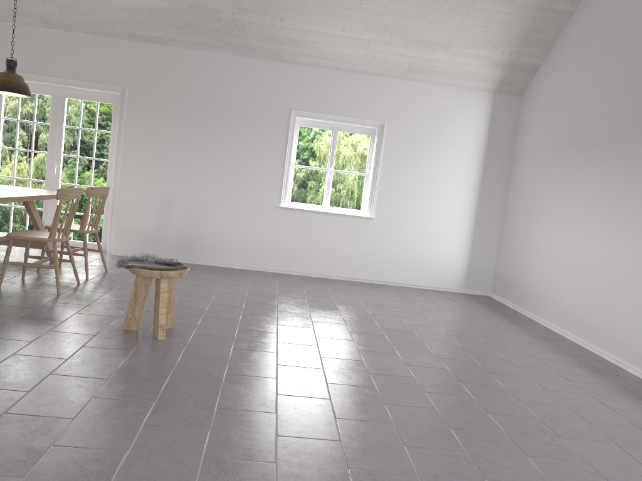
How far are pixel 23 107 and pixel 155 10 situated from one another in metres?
2.15

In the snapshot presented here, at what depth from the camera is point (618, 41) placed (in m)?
5.17

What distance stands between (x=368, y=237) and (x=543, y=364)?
10.6ft

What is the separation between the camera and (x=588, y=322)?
5.14 metres

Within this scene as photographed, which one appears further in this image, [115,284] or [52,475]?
[115,284]

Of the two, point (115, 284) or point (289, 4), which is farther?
point (289, 4)

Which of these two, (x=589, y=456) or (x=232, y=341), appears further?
(x=232, y=341)

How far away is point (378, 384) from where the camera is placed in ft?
11.3

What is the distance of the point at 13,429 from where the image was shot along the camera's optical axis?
2341 millimetres

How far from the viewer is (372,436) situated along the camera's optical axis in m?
2.70

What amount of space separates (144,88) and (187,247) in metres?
2.03

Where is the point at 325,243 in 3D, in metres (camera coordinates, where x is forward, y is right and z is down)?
(7.19, 0.05, 0.04)

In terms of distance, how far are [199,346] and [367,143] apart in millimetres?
4304

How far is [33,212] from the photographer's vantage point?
5768mm

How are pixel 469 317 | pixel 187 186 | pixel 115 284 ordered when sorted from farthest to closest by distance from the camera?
1. pixel 187 186
2. pixel 469 317
3. pixel 115 284

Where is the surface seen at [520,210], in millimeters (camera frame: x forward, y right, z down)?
(6818, 2449, -365)

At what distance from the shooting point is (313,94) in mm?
6981

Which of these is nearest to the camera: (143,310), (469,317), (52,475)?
(52,475)

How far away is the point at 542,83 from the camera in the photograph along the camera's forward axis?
6.64 meters

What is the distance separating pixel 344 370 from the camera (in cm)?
363

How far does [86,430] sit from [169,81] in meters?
5.29

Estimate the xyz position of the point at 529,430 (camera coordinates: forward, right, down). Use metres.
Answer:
(3.01, 1.13, 1.03)

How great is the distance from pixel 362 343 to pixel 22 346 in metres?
2.35
